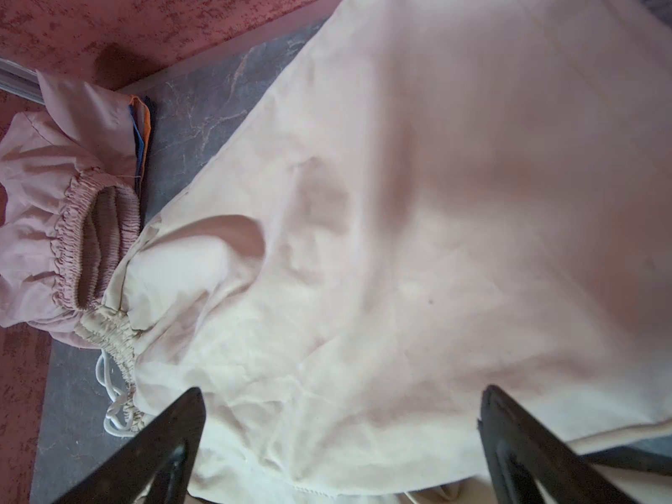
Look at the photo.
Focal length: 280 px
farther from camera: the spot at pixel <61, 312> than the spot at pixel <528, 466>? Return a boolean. True
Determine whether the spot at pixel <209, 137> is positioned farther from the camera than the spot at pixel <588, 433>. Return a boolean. True
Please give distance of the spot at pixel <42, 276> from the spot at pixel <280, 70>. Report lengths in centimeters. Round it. Roughly 36 cm in a straight line.
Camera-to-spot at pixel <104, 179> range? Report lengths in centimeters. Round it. Roughly 32 cm from the viewpoint.
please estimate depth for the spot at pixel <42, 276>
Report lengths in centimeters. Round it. Roughly 34 cm from the viewpoint.
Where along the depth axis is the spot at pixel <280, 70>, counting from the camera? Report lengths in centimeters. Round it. The camera is 26 cm from the spot at pixel <280, 70>.
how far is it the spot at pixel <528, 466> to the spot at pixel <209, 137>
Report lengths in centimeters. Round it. Best guess: 35 cm.
